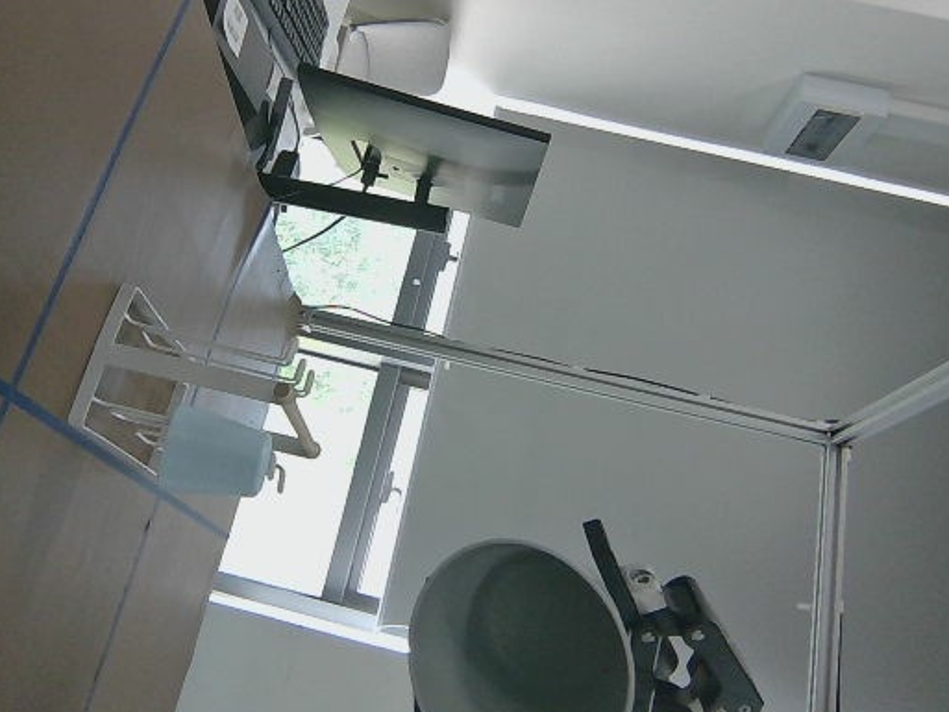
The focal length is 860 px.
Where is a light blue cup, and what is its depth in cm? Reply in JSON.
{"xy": [215, 454], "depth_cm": 72.1}
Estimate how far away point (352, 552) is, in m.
2.69
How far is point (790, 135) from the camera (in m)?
2.58
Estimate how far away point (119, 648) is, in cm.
96.6
